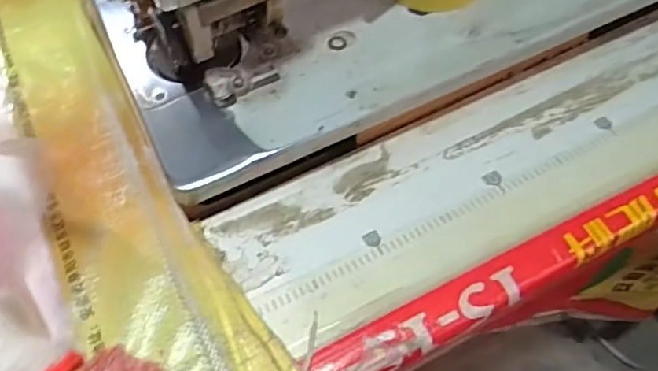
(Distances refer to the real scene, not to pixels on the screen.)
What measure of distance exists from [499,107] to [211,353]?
28.6cm

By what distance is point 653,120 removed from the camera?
458 millimetres

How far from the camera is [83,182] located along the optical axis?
38.4cm

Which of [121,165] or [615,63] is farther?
[615,63]

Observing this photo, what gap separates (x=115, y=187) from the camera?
15.06 inches

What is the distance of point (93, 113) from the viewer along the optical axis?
0.416 m

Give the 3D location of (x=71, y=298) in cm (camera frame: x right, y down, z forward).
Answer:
(-16.2, 7.1, 34.7)

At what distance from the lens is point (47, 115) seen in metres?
0.415

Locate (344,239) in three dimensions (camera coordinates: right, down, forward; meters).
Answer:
(0.010, 0.037, 0.404)

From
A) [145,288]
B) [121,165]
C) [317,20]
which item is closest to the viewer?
[145,288]

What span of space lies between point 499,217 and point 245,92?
0.643 ft

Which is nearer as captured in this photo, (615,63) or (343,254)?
(343,254)

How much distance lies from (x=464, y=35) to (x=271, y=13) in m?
0.148

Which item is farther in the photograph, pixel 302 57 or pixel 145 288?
pixel 302 57

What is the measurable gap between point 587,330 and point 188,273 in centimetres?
98.2

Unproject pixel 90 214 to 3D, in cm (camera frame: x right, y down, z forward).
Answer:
(-16.3, 2.0, 37.4)

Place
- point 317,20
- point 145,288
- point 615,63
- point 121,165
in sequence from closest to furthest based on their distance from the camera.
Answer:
1. point 145,288
2. point 121,165
3. point 317,20
4. point 615,63

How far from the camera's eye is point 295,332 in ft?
1.211

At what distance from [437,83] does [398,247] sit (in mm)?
117

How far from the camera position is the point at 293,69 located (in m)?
0.413

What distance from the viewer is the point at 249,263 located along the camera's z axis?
392 millimetres

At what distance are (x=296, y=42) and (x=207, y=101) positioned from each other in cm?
8.4

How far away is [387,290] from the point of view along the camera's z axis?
383 mm
